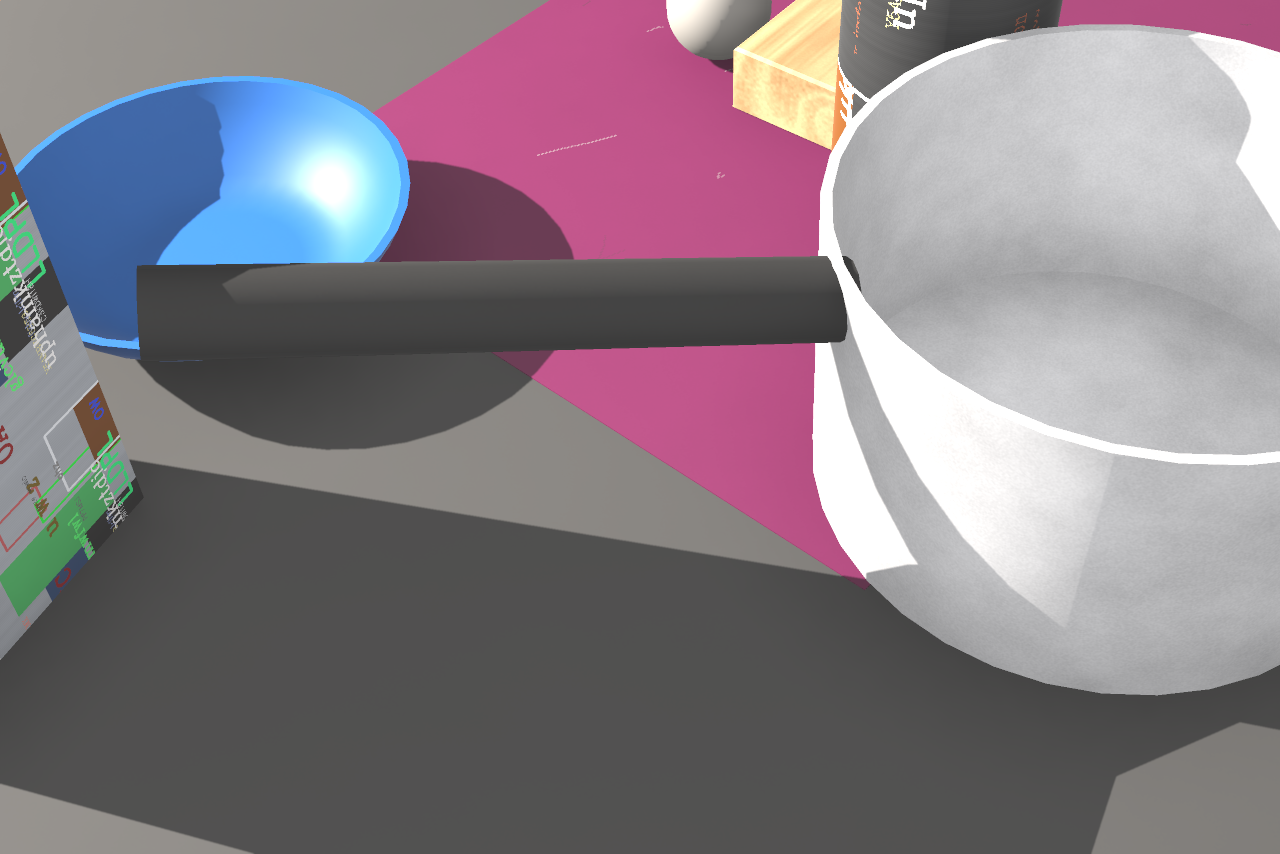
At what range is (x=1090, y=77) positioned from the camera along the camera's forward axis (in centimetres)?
48.2

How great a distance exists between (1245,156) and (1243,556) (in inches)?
6.03

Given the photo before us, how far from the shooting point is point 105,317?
53.0 centimetres

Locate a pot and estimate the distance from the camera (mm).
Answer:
(1011, 275), 535 mm

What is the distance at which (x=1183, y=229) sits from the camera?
0.51 meters

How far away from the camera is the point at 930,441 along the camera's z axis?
0.39 metres

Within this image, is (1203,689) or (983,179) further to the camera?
(983,179)

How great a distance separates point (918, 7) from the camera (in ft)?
1.53

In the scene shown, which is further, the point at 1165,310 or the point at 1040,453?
the point at 1165,310

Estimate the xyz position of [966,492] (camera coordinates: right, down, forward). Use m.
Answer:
(0.079, 0.016, 0.395)

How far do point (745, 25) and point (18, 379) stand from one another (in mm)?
304

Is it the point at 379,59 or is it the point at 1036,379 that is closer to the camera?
the point at 1036,379

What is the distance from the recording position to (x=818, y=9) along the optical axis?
0.60 m

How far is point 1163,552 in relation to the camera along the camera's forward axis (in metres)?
0.38

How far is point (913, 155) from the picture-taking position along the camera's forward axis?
0.48m

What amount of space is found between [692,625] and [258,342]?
0.15 m

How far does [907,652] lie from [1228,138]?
7.22 inches

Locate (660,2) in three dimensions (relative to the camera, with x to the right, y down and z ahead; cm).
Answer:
(0.8, -17.1, 65.6)
